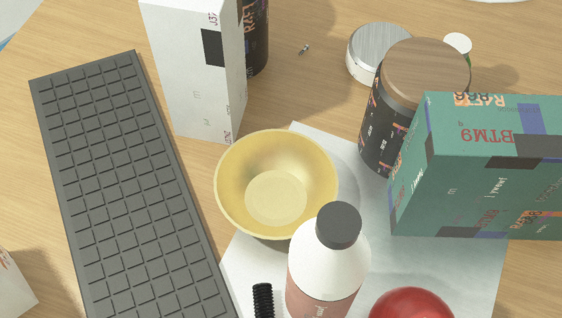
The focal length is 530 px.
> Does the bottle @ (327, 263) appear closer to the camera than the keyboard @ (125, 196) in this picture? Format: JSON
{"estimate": true}
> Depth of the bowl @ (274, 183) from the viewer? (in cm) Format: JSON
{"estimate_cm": 58}
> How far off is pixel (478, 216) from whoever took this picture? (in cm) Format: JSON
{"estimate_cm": 50}
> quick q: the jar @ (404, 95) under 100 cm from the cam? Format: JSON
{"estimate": true}
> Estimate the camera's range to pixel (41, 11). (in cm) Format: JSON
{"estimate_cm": 70}
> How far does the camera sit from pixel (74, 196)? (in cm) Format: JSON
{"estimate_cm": 55}
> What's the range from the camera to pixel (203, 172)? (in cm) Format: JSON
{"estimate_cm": 59}
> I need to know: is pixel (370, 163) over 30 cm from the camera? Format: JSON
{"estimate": true}
